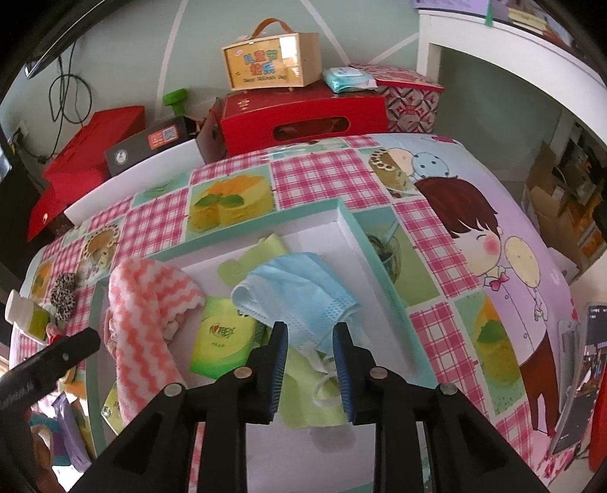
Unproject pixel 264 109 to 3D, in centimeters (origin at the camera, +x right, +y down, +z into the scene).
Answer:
(-7.8, -28.8, 35.1)

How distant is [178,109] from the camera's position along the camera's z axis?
1.472ft

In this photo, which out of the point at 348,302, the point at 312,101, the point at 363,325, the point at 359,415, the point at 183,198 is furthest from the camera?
the point at 312,101

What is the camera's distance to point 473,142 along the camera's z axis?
2.268ft

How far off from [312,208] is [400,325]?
0.130 m

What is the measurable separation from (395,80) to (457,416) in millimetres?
581

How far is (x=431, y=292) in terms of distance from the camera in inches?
7.24

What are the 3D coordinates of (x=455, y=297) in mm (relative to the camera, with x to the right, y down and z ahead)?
(131, 27, 177)

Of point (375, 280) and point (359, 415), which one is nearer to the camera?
point (359, 415)

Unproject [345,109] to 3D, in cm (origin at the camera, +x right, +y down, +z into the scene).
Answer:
(7.4, -30.6, 37.4)

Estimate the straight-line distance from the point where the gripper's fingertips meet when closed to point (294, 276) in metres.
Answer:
0.047

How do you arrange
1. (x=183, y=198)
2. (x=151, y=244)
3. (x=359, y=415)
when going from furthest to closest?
(x=183, y=198), (x=151, y=244), (x=359, y=415)

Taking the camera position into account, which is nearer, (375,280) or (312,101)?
(375,280)

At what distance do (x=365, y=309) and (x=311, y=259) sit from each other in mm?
59

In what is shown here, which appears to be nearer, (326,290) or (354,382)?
(354,382)

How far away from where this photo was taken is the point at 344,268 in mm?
203

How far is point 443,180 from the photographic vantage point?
0.840 ft

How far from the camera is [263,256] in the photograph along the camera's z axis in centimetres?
20.8

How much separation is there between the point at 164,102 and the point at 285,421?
0.709 m

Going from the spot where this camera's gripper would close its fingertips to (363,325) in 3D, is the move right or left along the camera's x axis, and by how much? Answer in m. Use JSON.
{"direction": "right", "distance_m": 0.042}

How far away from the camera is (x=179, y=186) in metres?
0.299

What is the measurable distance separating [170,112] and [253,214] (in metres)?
0.555

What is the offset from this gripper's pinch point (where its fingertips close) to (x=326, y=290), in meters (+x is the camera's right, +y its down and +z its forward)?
(0.012, -0.021, 0.026)

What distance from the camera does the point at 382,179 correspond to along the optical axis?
26.7 centimetres

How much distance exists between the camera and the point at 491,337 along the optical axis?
0.493ft

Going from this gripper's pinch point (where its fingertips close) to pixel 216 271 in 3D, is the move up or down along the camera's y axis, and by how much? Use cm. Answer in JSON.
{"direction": "up", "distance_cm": 3.2}

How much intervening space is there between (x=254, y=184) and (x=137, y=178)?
27.0cm
